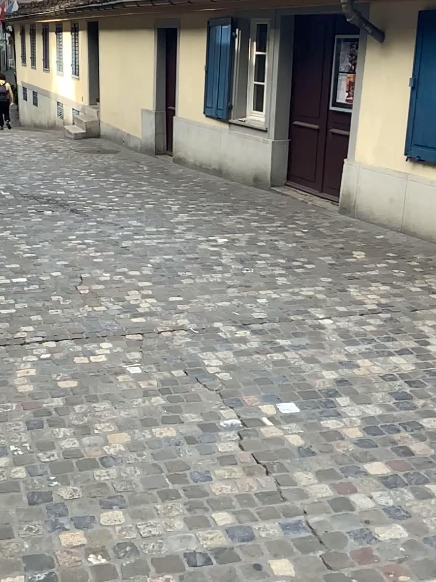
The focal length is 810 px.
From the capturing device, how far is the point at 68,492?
10.1 ft

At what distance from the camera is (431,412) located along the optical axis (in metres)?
3.92

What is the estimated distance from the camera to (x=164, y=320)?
4.93 m

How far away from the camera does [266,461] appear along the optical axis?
341 centimetres

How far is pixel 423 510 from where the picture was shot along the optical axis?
3.13m

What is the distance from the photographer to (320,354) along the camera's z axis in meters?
4.56

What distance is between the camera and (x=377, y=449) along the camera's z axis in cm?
356

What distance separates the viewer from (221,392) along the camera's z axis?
13.1 feet

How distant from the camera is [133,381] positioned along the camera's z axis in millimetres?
4056
